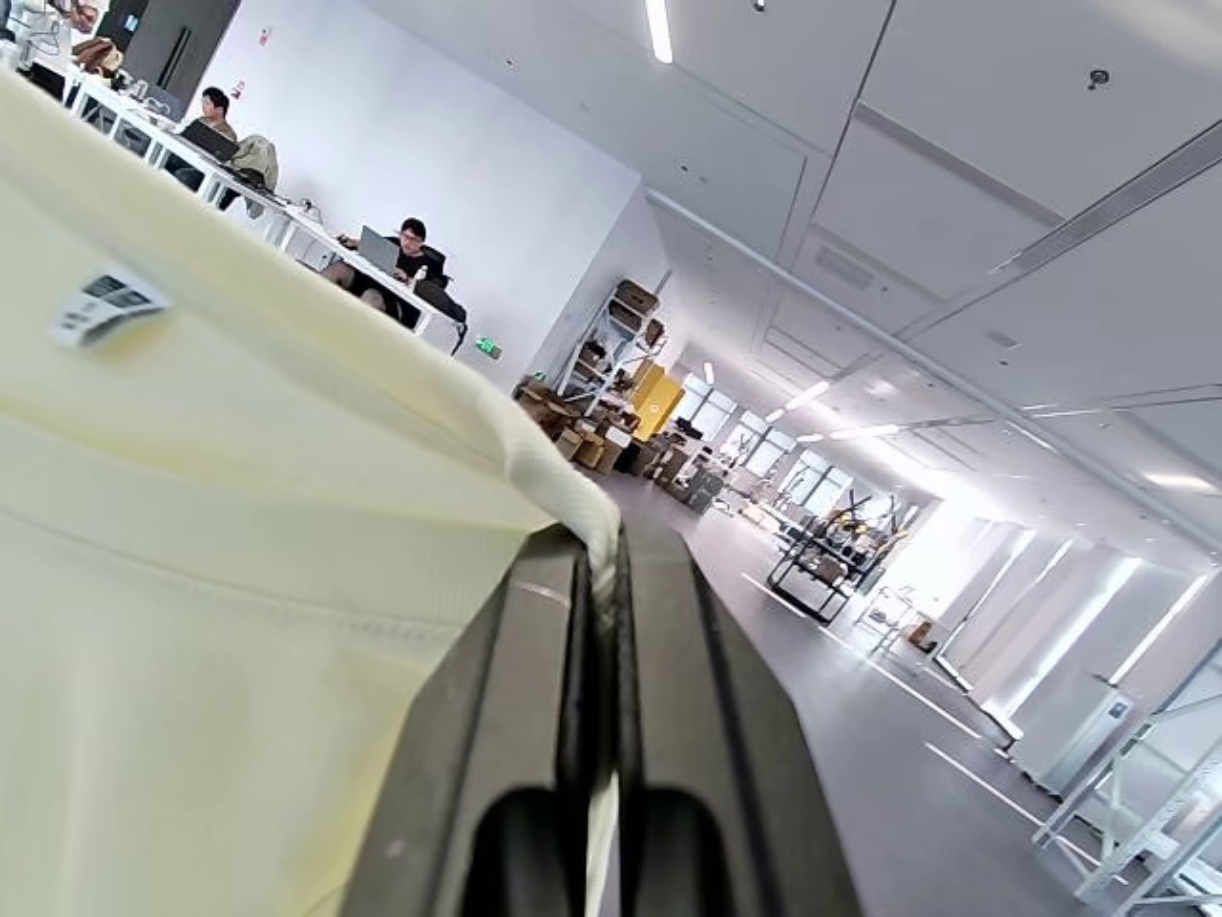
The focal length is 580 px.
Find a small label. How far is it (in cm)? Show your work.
Location: (111, 300)
Endpoints: (92, 281), (116, 331)
Size in the image = sqrt((116 - 92)^2 + (331 - 281)^2) = 55 px
Physical size: about 1.2 cm
Distance = focal length * physical size / size in the image = 580 * 1.2 / 55 = 12.7 cm
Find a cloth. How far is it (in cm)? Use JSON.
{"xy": [264, 497], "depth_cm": 12.1}
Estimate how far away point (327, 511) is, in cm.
11.4
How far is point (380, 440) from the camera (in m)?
0.104
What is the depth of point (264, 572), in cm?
12.0
